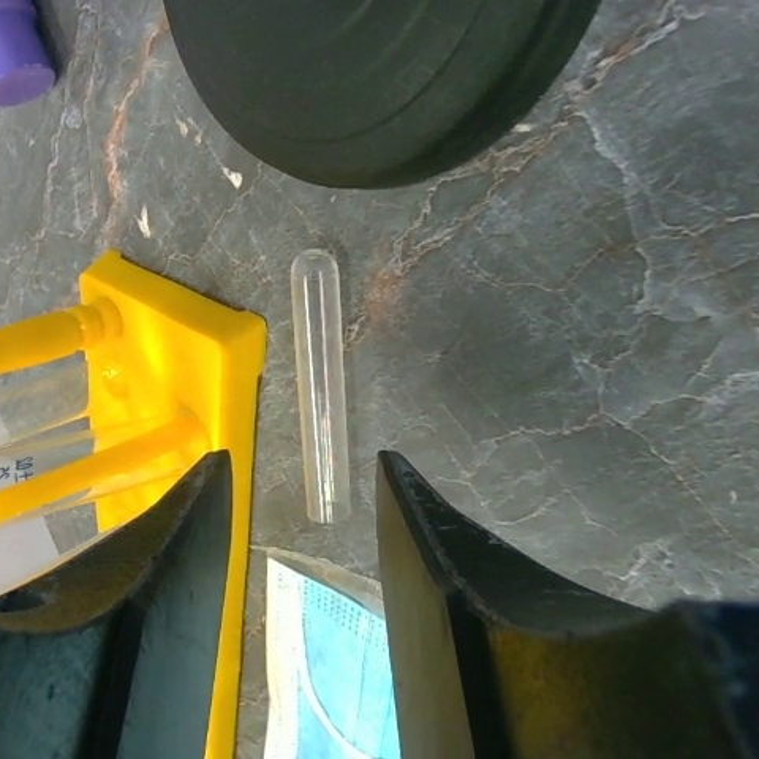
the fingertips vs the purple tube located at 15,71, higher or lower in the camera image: Lower.
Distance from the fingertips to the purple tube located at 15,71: 16 cm.
